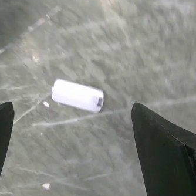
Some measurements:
estimated width of the small white cover plate located at column 78, row 95: 29 millimeters
longest side of the small white cover plate located at column 78, row 95: 63 millimeters
